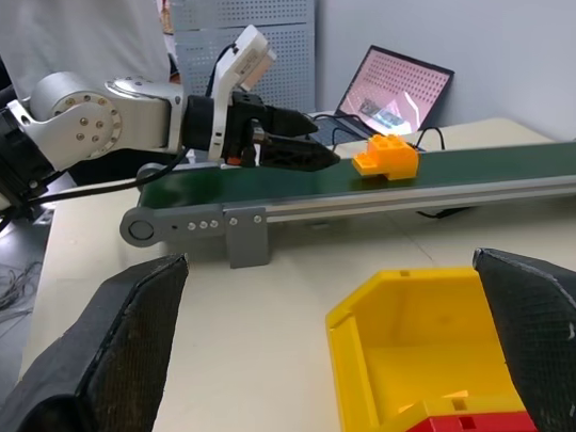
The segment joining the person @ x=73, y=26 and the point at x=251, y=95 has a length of 0.659 m.
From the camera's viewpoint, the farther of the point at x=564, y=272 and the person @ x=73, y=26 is the person @ x=73, y=26.
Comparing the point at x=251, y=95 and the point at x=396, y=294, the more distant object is the point at x=251, y=95.
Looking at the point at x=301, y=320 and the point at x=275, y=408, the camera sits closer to the point at x=275, y=408.
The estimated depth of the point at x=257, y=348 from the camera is 0.347 m.
